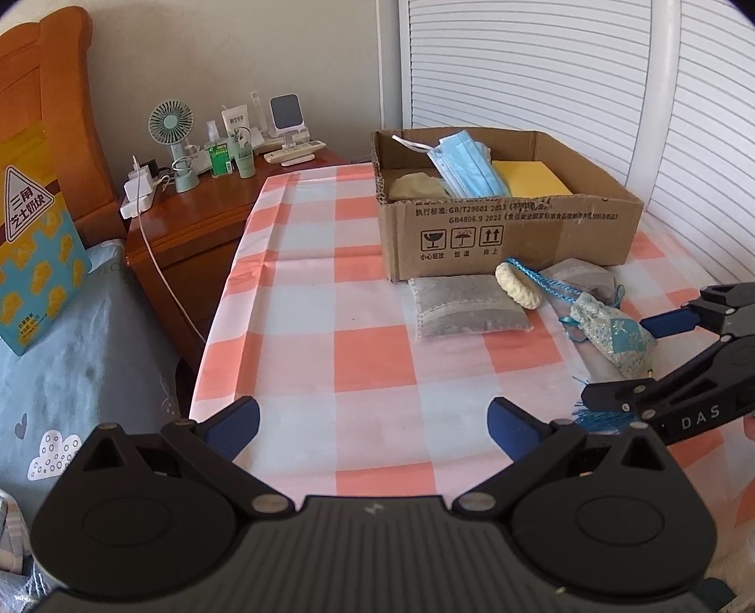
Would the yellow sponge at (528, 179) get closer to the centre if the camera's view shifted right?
yes
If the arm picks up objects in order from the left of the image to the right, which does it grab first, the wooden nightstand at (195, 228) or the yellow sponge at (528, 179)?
the wooden nightstand
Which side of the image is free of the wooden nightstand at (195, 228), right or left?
right
